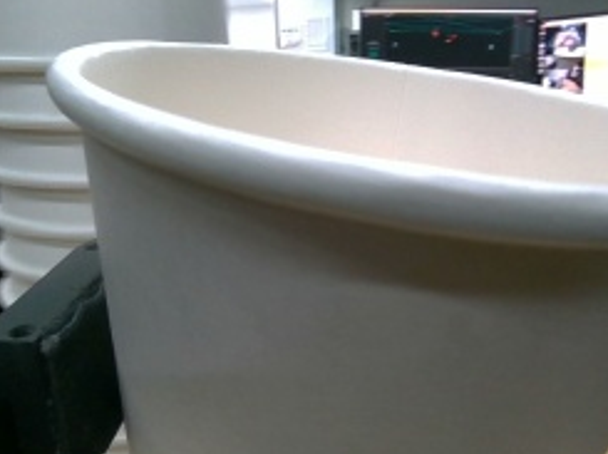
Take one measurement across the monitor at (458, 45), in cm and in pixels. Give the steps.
True size ≈ 59.4 cm
Edge pixels: (361, 45), (534, 45)
Size in pixels = 534 − 361 = 173 px
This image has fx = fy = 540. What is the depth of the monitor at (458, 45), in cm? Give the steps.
Distance = focal length × true size ÷ size in pixels = 540 × 59.4 ÷ 173 = 185.4 cm
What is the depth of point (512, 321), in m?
0.045
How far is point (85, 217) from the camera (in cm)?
16.2
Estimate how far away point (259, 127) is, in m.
0.118
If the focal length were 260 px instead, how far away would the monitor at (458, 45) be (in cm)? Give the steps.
Distance = focal length × true size ÷ size in pixels = 260 × 59.4 ÷ 173 = 89.3 cm
